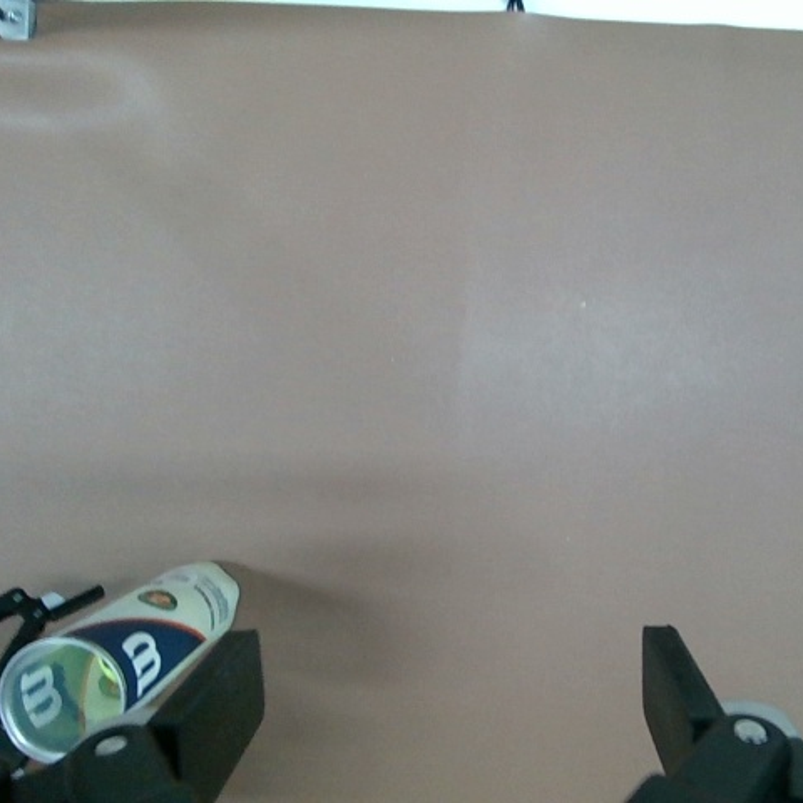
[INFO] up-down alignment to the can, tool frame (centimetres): down 16.7
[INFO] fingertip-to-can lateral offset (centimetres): left 28.2
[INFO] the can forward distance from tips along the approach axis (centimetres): 27.4
